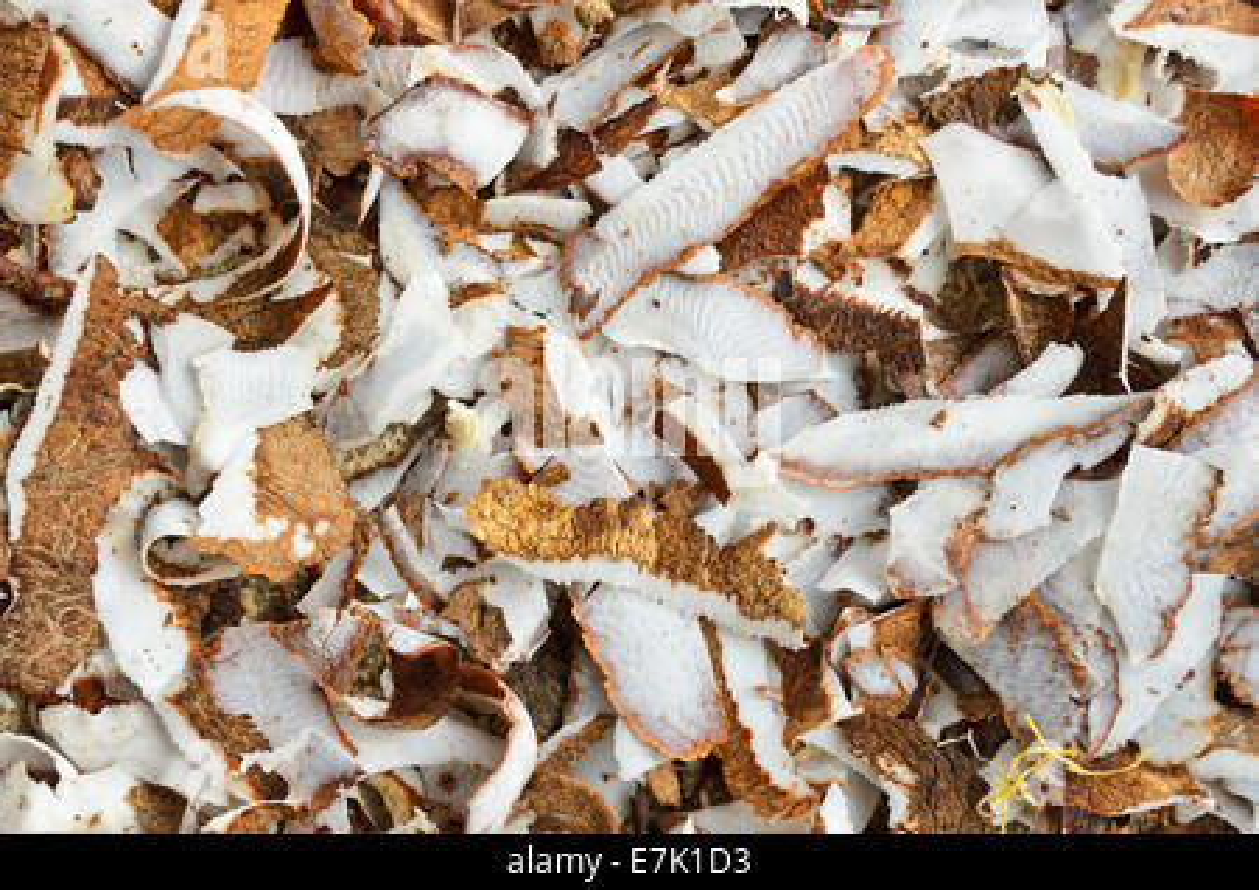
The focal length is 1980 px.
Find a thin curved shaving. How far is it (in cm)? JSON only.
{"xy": [935, 438], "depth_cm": 34.3}
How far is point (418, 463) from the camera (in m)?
0.34
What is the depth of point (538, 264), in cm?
33.7
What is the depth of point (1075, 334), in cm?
35.6
